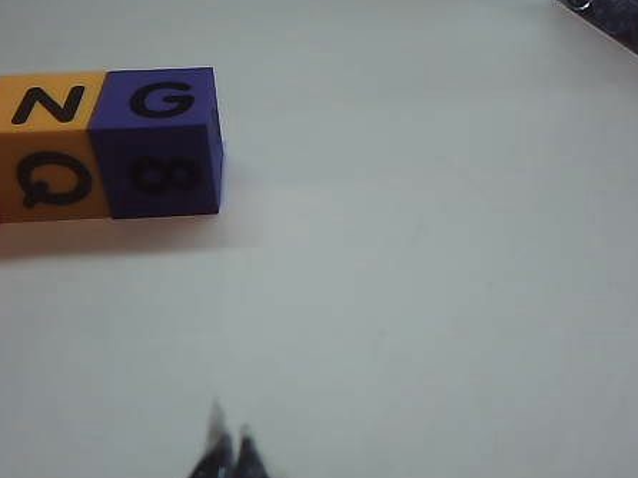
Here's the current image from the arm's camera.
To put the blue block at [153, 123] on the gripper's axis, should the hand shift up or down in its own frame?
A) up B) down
B
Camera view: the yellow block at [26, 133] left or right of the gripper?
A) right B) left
B
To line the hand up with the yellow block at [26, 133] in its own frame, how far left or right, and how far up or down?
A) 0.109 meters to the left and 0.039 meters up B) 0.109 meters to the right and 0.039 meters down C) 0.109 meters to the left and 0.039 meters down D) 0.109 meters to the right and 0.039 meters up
C
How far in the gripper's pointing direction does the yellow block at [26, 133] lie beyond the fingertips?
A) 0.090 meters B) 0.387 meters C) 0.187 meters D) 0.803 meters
C
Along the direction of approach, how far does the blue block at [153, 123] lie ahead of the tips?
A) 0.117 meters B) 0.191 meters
B
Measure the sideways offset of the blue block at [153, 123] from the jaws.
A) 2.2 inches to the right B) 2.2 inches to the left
B
